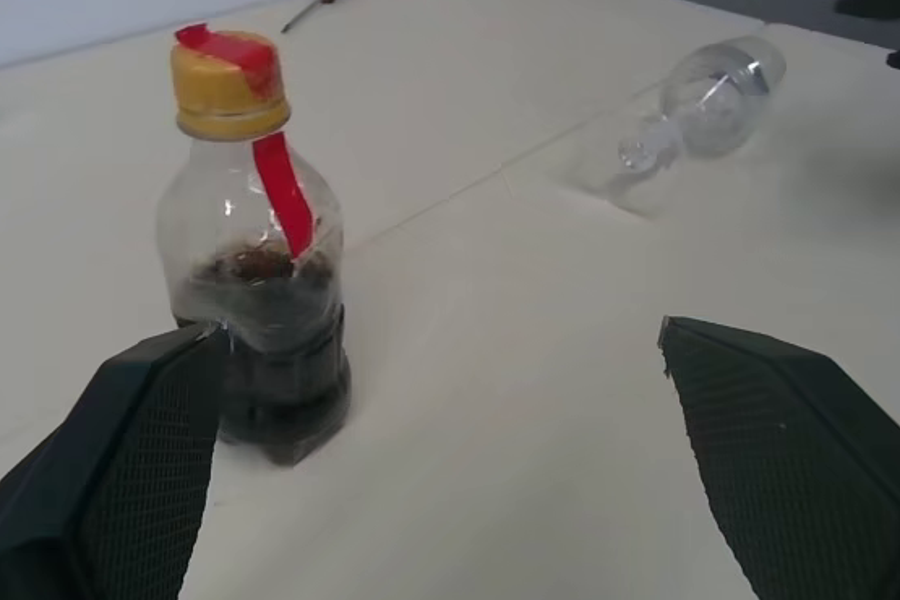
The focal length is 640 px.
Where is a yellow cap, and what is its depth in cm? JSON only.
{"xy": [229, 91], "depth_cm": 17.2}
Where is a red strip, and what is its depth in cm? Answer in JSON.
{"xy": [284, 192], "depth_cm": 20.4}
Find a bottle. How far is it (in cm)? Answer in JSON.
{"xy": [247, 216], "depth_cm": 20.2}
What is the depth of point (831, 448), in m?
0.06
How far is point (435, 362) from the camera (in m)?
0.32
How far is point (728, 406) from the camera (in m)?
0.08
